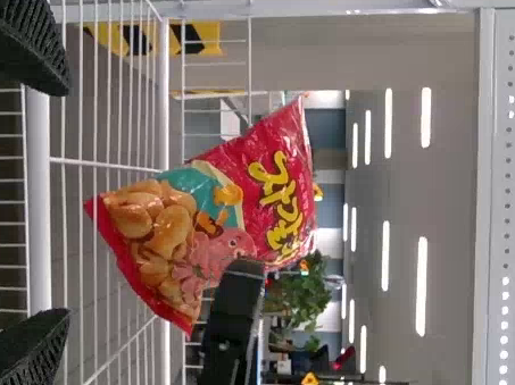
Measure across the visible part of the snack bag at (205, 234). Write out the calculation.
Real size: about 19.4 cm
Edge pixels: (124, 274), (311, 183)
Size in pixels = sqrt((311 - 124)^2 + (274 - 183)^2) = 208 px
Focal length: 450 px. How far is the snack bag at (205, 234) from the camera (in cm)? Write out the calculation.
Distance = focal length * real size / size in pixels = 450 * 19.4 / 208 = 42.0 cm
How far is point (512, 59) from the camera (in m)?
0.465
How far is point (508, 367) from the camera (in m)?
0.477
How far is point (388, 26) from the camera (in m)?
1.448
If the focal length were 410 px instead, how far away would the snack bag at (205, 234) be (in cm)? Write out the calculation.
Distance = focal length * real size / size in pixels = 410 * 19.4 / 208 = 38.2 cm
